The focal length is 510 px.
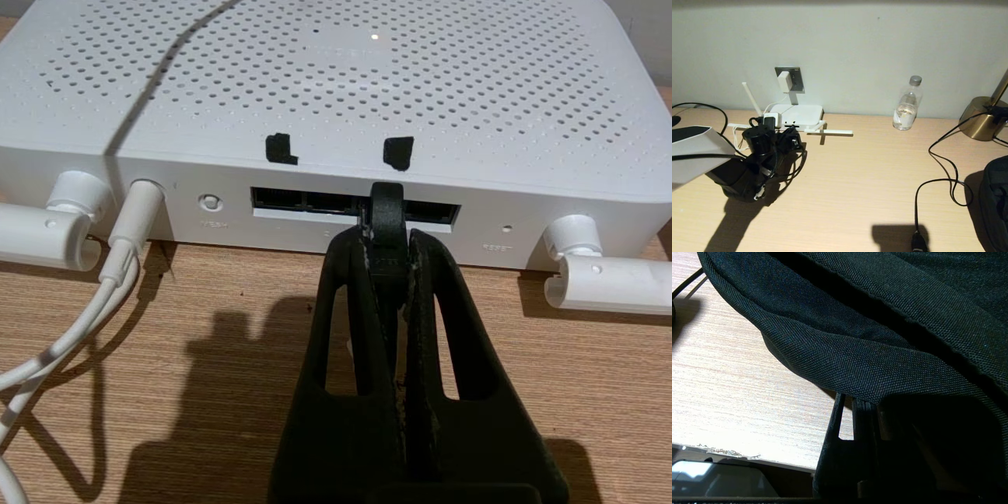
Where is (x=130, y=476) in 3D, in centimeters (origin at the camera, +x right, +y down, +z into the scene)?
(-5.4, 5.9, 13.0)

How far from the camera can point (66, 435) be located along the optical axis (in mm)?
136

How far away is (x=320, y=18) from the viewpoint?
0.177 meters

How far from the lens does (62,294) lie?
162mm

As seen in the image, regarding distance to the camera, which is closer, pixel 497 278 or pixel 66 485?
pixel 66 485

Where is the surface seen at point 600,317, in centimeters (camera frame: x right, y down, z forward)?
(9.0, 2.2, 16.9)

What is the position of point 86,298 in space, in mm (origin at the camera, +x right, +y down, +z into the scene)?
(-80, 15, 161)

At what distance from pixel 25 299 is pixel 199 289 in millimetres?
55

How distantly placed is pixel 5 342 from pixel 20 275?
0.081 feet

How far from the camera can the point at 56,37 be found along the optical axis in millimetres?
165

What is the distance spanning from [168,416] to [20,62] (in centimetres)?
11.9

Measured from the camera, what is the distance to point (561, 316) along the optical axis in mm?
169

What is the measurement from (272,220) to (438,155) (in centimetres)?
5.4

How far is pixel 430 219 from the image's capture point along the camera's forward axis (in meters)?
0.157

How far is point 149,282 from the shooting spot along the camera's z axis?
166 millimetres

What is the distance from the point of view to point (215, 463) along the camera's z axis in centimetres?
13.3

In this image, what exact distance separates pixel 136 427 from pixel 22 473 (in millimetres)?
29

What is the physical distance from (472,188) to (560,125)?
0.041 meters

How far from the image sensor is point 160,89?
0.153m
